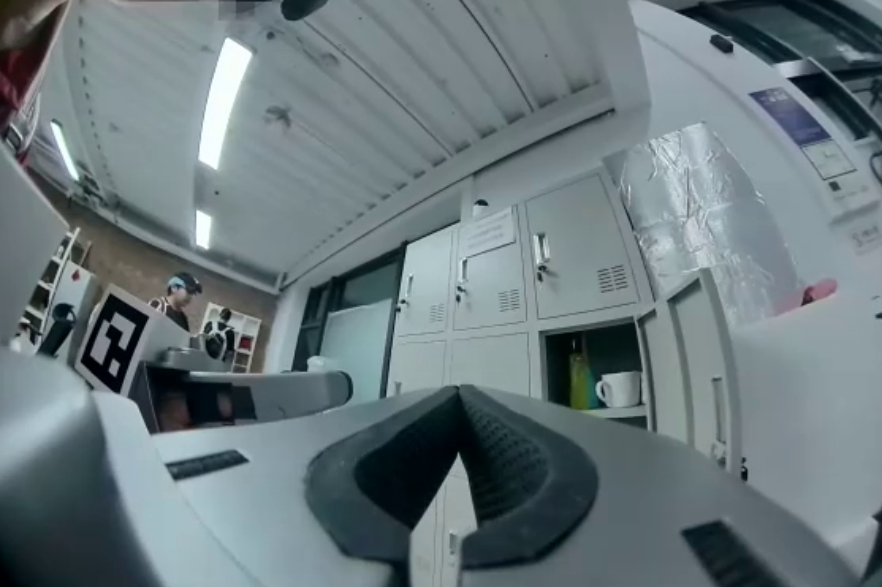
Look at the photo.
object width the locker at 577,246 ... 10 in
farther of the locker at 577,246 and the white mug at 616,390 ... the locker
